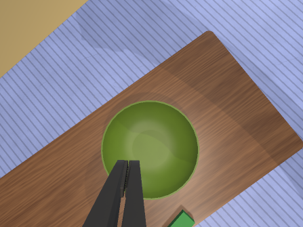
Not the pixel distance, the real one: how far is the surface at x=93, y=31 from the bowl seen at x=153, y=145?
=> ~29 cm
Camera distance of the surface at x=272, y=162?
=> ~48 cm
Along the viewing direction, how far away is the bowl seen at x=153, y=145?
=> ~49 cm
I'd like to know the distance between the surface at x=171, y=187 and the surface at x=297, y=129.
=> ~28 cm
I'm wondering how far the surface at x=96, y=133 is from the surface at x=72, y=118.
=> ~6 cm
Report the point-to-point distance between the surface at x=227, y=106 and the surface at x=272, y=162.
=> ~14 cm
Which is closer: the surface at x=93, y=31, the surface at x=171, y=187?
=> the surface at x=171, y=187
